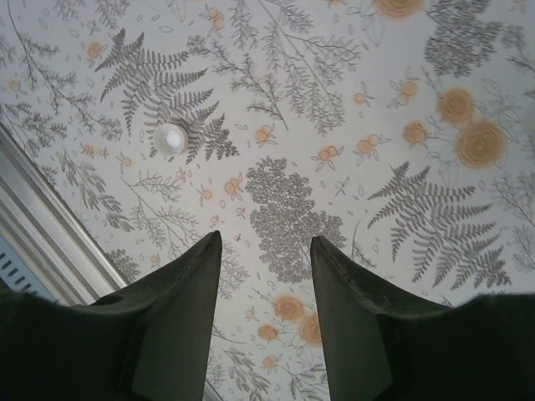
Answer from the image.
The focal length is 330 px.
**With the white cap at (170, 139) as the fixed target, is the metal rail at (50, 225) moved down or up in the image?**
up

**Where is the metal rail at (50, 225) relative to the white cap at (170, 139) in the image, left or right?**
left

